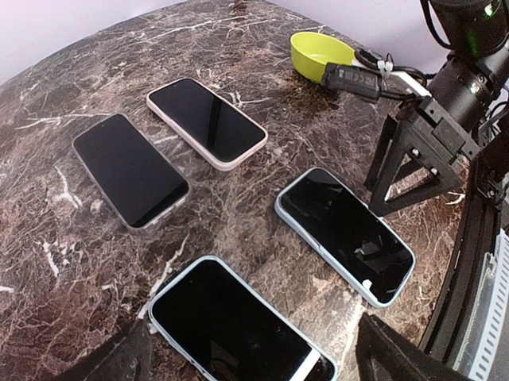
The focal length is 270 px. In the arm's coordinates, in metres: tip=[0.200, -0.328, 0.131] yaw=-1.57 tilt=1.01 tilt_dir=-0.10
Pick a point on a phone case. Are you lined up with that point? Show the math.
Phone case: at (371, 299)
Spot straight below the gripper: (232, 344)
Error right in the image ≈ 0.126 m
Error up in the image ≈ 0.032 m
Image right, in the arm's axes = (cos(yaw), sin(yaw)) = (cos(-1.57), sin(-1.57)) = (0.001, -1.000)
Image up, in the arm's axes = (-sin(yaw), cos(yaw)) = (1.000, 0.001)
Move = error right × image right + error up × image up = 0.126 × (0.001, -1.000) + 0.032 × (1.000, 0.001) = (0.032, -0.126) m
Goal = tip + move = (0.200, -0.328) + (0.032, -0.126) = (0.232, -0.454) m
Length of the move = √(0.032² + (-0.126)²) = 0.130 m
Lined up (within 0.02 m)? 0.130 ≥ 0.02, so no
